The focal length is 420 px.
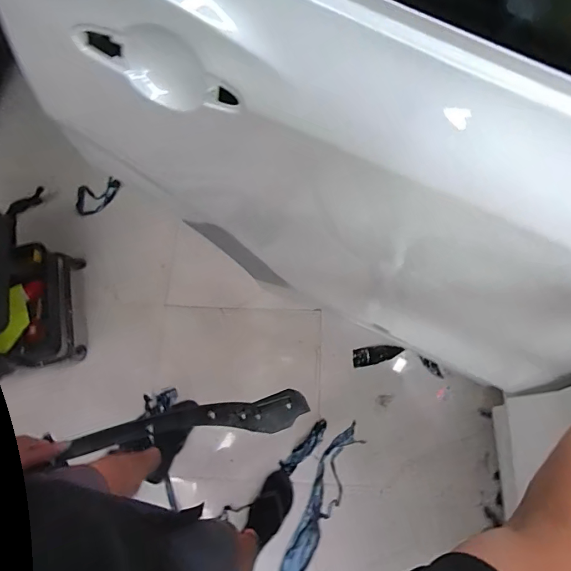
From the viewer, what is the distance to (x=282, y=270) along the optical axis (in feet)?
3.11

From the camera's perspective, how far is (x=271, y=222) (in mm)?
873

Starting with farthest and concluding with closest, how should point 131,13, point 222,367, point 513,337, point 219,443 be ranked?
point 222,367 > point 219,443 > point 513,337 > point 131,13

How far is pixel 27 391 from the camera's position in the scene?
5.212 feet

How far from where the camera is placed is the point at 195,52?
1.678ft

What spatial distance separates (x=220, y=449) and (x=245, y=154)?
1079 millimetres

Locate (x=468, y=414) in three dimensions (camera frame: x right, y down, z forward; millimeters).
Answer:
(636, 449, 1467)

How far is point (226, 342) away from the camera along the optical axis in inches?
65.79

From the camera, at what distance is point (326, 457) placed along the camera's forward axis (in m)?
1.42

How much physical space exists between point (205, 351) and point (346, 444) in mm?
636

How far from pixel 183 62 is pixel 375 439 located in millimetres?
1298

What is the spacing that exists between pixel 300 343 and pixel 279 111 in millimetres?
1109

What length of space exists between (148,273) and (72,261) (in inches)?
11.22

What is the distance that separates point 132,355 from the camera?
1674 millimetres

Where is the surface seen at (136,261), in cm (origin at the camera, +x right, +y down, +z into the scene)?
(-62.5, -10.1, 176.9)

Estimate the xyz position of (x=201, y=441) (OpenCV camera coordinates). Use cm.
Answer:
(-29.3, 54.5, 147.1)

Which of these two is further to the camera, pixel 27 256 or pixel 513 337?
pixel 27 256

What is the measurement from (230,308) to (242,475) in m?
0.61

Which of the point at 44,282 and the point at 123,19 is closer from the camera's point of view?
the point at 123,19

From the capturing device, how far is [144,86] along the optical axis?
1.841ft

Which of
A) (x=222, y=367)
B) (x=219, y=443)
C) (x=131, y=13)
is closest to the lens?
(x=131, y=13)

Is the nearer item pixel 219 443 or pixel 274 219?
pixel 274 219

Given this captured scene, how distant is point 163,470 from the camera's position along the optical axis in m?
1.40
